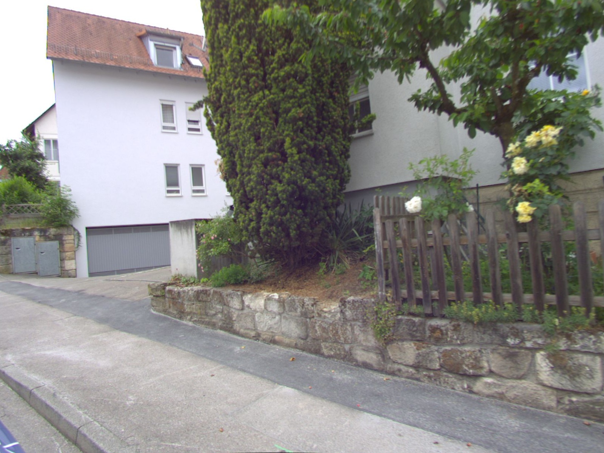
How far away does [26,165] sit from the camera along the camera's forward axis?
1990 centimetres

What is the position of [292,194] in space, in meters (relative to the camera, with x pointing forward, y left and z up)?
(4.27, 0.11, 0.35)

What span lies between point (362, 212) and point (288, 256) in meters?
1.43

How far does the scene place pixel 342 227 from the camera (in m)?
5.20

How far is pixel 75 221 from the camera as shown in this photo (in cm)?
1396

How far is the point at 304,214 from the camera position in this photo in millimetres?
4376

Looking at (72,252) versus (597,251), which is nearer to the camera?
(597,251)

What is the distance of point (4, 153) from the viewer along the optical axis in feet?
64.8

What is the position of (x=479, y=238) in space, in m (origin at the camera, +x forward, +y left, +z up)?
(2.98, -1.36, -0.09)

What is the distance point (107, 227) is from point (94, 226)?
0.49 m

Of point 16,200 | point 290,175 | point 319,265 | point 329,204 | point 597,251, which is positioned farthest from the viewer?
point 16,200

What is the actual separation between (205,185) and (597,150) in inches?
563

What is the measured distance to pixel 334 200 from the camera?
471cm

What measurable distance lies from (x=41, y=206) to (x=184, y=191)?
17.6 feet

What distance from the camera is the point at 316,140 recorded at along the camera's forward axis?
4499 millimetres

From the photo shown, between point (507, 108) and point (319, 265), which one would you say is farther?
point (319, 265)

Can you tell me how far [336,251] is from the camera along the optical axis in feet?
16.8

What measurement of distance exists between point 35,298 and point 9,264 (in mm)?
5935

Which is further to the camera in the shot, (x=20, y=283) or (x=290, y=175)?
(x=20, y=283)

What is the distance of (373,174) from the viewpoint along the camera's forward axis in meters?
5.64

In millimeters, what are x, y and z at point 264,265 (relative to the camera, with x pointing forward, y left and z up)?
(5807, 579, -581)

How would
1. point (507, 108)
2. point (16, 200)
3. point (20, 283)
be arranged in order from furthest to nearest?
point (16, 200), point (20, 283), point (507, 108)

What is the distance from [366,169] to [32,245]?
1246 centimetres
